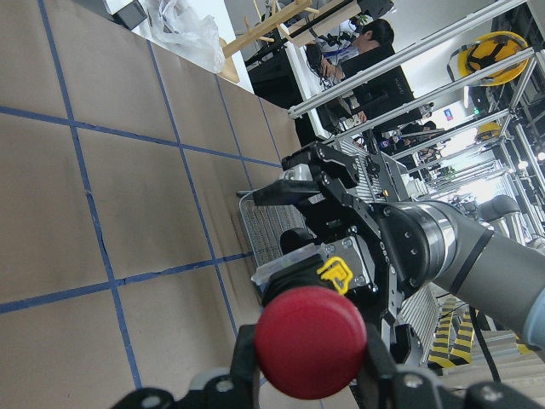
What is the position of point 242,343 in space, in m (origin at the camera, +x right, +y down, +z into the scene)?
(-0.011, 0.046, 0.132)

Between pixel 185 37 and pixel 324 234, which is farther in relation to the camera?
pixel 185 37

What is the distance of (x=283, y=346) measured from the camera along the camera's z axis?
0.13 meters

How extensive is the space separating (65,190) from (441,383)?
523 millimetres

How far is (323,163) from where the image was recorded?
9.19 inches

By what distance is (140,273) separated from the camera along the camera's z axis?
1.901ft

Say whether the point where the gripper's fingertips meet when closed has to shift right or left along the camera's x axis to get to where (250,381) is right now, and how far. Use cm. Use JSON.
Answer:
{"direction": "left", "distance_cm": 1.9}

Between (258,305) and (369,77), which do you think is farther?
(369,77)

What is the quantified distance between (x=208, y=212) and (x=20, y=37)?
0.41 meters

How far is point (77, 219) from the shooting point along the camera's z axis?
51.8 centimetres

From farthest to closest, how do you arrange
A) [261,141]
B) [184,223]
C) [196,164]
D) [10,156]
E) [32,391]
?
[261,141]
[196,164]
[184,223]
[10,156]
[32,391]

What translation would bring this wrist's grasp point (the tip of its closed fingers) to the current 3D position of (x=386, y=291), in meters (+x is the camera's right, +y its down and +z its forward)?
(0.054, -0.006, 0.077)

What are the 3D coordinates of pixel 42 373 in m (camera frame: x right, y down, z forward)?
(-0.246, 0.177, 0.416)

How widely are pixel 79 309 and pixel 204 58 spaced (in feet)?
2.47

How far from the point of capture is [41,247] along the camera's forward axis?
463 mm

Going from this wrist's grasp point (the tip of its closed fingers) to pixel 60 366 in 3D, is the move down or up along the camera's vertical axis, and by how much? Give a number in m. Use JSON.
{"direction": "down", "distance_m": 0.120}

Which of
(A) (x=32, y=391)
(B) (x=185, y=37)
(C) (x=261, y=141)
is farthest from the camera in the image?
(C) (x=261, y=141)

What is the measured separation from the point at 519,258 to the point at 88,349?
0.47 m

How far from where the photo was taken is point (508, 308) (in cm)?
34.4

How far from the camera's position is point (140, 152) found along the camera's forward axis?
0.67 meters

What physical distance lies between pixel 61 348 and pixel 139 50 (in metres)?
0.57

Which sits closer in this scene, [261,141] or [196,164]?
[196,164]

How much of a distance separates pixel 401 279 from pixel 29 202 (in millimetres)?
431

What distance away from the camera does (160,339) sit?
570mm

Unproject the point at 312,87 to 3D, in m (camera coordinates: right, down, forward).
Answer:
(0.209, -0.650, 2.162)

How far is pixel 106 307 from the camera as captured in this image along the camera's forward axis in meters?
0.51

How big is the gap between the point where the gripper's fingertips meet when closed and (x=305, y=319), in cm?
4.0
